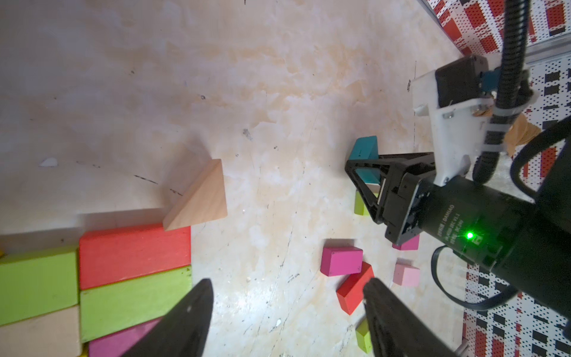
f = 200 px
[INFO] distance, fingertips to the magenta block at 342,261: 16.9cm
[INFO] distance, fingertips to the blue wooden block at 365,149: 20.4cm
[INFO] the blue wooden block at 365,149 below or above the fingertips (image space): above
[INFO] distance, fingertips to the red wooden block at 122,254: 11.0cm
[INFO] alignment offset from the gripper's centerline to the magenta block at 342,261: 6.5cm right, then 10.8cm down
